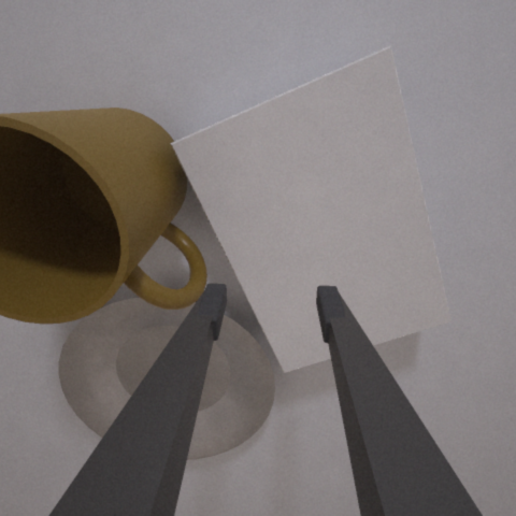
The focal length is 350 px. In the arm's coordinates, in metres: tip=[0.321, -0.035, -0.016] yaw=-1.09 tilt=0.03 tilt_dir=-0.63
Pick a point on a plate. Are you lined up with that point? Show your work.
Plate: pixel (131, 348)
Spot straight below the gripper: (270, 248)
Offset right in the image ≈ -0.110 m
Offset up in the image ≈ -0.105 m
Image right, in the arm's axes = (cos(yaw), sin(yaw)) = (cos(-1.09), sin(-1.09)) = (0.462, -0.887)
Image up, in the arm's axes = (-sin(yaw), cos(yaw)) = (0.887, 0.462)
Move = offset right × image right + offset up × image up = -0.110 × (0.462, -0.887) + (-0.105) × (0.887, 0.462) = (-0.144, 0.049) m
New position = tip + move = (0.321, -0.035) + (-0.144, 0.049) = (0.177, 0.014) m
Length of the move = √((-0.144)² + 0.049²) = 0.152 m
Lined up (within 0.02 m)? 0.152 ≥ 0.02, so no
